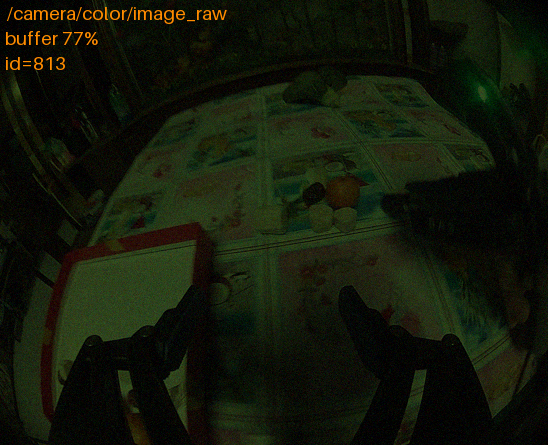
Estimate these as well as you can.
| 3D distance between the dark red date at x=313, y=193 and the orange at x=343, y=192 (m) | 0.033 |
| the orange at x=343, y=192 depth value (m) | 0.185 |
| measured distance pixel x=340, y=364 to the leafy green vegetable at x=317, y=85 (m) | 0.451 |
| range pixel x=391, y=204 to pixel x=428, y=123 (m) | 0.304 |
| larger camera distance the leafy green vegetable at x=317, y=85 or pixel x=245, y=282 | leafy green vegetable at x=317, y=85 |
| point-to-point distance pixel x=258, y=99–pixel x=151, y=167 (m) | 0.301 |
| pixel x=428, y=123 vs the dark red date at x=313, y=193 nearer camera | dark red date at x=313, y=193 |
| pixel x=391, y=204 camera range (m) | 0.167 |
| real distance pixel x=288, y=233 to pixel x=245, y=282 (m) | 0.062 |
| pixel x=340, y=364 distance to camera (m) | 0.120 |
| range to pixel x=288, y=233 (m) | 0.201 |
